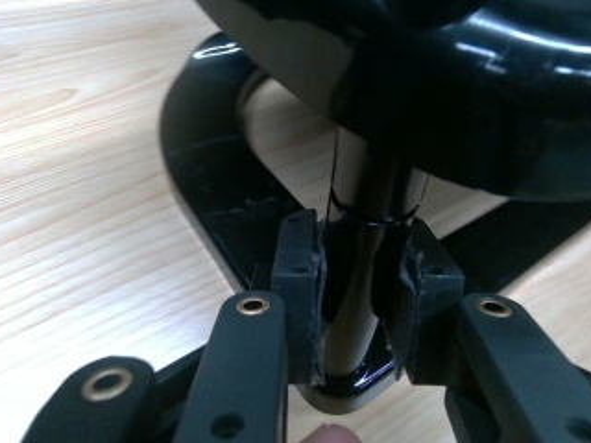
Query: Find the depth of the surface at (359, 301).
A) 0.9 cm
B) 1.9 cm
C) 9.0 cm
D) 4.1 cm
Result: C) 9.0 cm
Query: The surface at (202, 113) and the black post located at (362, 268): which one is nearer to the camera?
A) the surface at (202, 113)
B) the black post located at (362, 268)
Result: B) the black post located at (362, 268)
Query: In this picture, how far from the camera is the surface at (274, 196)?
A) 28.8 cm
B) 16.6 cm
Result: B) 16.6 cm
